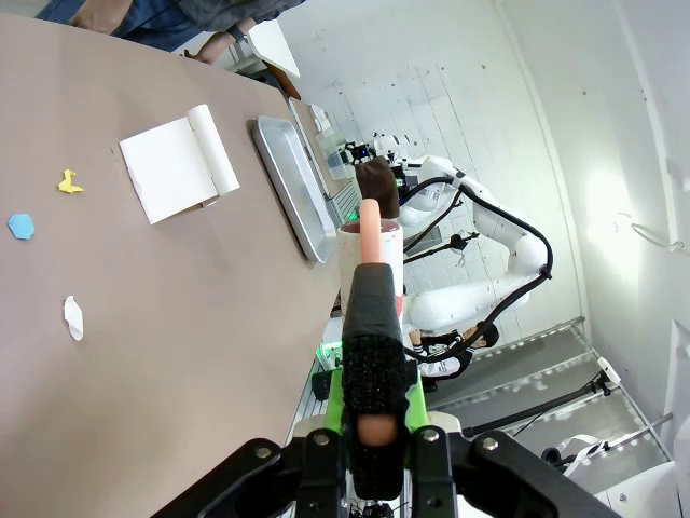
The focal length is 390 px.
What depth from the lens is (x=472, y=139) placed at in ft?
11.484

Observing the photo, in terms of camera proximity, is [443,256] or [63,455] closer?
[63,455]

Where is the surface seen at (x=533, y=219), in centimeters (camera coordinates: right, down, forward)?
(188.9, -45.4, 362.5)

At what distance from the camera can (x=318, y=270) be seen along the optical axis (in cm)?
90.7

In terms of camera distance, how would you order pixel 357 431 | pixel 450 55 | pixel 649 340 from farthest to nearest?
pixel 450 55 → pixel 649 340 → pixel 357 431

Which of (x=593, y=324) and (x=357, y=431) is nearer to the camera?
(x=357, y=431)

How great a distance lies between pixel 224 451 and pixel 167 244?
0.238 m

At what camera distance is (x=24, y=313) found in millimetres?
211

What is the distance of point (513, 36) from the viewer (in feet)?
10.060

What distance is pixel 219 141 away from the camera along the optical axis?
411 mm

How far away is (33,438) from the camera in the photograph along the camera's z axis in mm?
183

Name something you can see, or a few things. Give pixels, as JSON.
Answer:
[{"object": "pink-and-white lint roller", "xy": [372, 254]}]

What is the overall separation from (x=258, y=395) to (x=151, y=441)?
0.205 m

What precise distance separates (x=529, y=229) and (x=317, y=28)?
3.292 m

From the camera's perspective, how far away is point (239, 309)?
0.519m

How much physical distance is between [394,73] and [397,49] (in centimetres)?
25.4

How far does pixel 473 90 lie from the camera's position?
10.958 ft

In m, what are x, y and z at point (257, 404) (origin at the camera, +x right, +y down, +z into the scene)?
(-0.114, 0.180, 0.475)
